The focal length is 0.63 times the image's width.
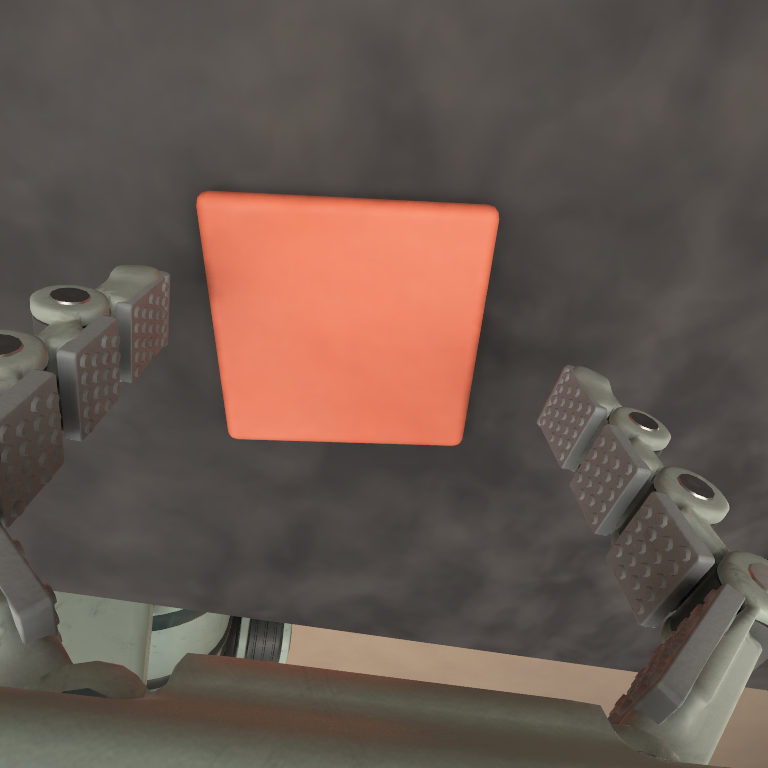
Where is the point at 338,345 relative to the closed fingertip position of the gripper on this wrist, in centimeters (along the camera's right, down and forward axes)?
(-1.1, -0.4, 1.8)

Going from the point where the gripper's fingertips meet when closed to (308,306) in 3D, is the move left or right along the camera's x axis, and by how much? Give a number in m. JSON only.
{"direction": "left", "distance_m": 0.020}

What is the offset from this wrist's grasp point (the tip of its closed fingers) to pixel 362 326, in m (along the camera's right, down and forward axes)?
(-0.003, -0.010, 0.014)

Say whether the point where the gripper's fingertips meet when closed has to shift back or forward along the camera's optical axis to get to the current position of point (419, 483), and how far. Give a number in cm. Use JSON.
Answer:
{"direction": "forward", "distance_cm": 6.2}

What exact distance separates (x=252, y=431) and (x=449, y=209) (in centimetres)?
10.5

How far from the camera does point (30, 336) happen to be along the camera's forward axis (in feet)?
0.309

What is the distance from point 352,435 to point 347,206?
3.26 inches

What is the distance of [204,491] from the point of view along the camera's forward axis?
0.695 ft

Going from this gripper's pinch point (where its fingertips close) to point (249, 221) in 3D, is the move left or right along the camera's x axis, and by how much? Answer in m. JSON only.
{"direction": "left", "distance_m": 0.035}

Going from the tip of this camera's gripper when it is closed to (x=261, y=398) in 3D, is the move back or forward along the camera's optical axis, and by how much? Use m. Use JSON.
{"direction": "forward", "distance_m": 0.029}

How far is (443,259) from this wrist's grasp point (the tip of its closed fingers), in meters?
0.037

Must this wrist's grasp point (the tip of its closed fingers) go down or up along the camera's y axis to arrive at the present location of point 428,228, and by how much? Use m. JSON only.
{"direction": "up", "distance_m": 0.037}

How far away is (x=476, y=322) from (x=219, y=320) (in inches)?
3.31

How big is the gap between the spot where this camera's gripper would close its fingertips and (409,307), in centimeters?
2.3

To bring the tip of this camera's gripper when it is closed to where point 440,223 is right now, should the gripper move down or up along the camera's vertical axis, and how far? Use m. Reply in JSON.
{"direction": "up", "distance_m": 0.038}

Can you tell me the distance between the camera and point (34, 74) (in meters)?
0.133

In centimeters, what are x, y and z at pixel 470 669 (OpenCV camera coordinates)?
(28.4, 93.8, 163.7)

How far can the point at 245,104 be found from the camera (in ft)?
0.449

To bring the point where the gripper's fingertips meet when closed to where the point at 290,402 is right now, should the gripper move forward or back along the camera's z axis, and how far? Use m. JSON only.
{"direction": "forward", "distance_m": 0.030}

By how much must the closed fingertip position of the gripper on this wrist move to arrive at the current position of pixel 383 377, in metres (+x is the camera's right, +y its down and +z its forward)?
(0.004, 0.007, 0.025)
